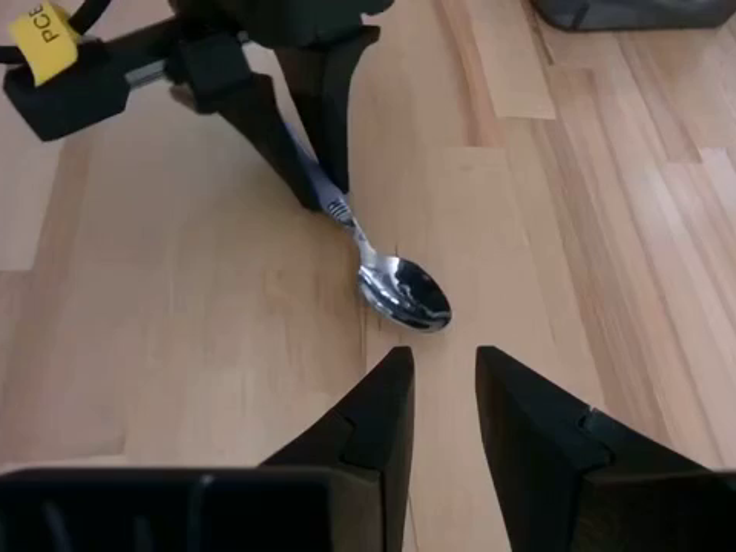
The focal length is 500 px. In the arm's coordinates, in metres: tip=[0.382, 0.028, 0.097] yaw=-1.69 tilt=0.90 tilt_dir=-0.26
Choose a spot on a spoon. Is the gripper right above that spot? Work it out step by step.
Spoon: pixel (399, 289)
Where the gripper would land: (383, 456)
Offset right in the picture ≈ 0.003 m
Offset up in the picture ≈ 0.069 m
Picture right, in the arm's axes = (cos(yaw), sin(yaw)) = (cos(-1.69), sin(-1.69)) = (-0.119, -0.993)
Picture up, in the arm's axes = (-sin(yaw), cos(yaw)) = (0.993, -0.119)
Move = offset right · picture right + offset up · picture up = 0.003 · (-0.119, -0.993) + 0.069 · (0.993, -0.119) = (0.068, -0.011) m
Goal = tip + move = (0.382, 0.028) + (0.068, -0.011) = (0.450, 0.017) m
Length of the move = √(0.068² + (-0.011)²) = 0.069 m
Lined up (within 0.02 m)? 0.069 ≥ 0.02, so no
